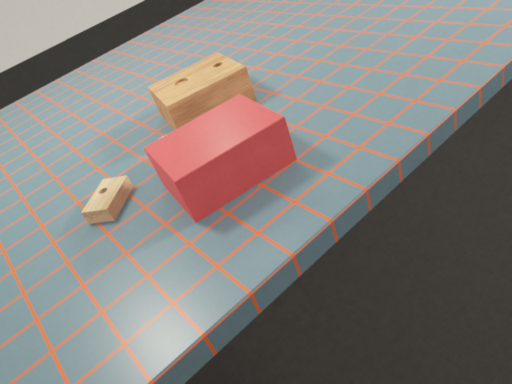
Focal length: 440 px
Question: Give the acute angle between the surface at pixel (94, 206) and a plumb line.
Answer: 89 degrees

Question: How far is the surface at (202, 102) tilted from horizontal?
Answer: 90 degrees

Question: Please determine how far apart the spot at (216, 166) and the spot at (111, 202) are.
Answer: 0.147 m

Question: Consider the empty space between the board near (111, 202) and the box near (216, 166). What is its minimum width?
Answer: 0.046 m

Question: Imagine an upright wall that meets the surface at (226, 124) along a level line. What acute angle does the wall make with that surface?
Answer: 90 degrees

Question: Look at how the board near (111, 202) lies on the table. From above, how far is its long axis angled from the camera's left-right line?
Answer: 81 degrees

